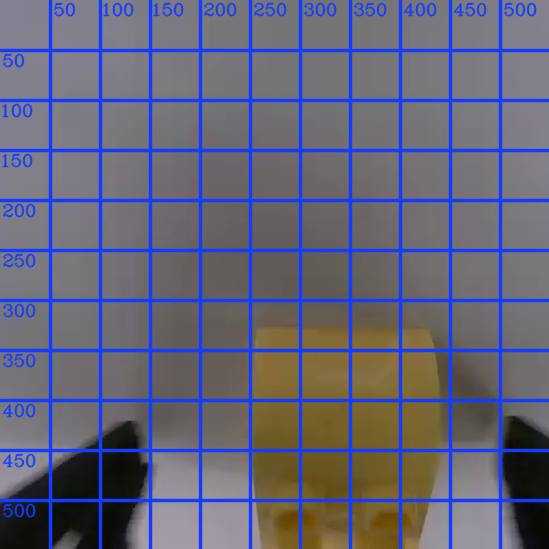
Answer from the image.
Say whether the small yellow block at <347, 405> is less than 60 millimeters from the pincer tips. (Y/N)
Y
